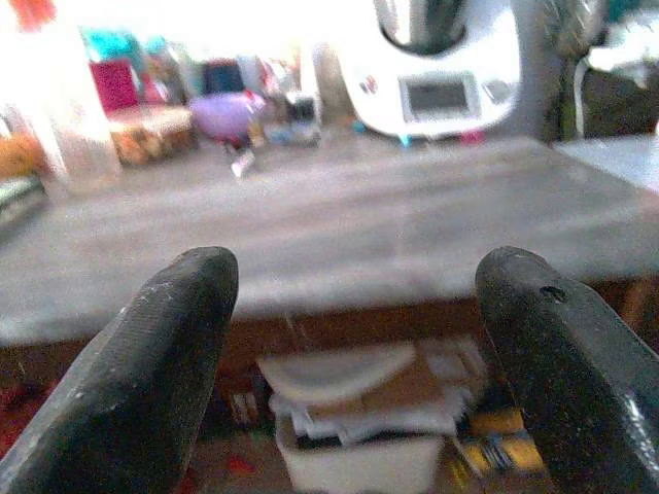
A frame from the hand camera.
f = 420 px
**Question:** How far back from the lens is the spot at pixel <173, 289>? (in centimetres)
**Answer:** Around 7.3 centimetres.

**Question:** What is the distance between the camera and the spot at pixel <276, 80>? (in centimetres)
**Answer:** Approximately 82.7 centimetres.

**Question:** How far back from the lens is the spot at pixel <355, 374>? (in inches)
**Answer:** The spot at pixel <355, 374> sits about 31.1 inches away.

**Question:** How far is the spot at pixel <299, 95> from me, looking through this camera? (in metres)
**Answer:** It's roughly 0.792 metres from the lens.

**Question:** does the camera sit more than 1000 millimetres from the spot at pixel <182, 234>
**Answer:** no

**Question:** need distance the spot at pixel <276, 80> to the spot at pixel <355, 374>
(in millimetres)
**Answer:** Around 589 millimetres.

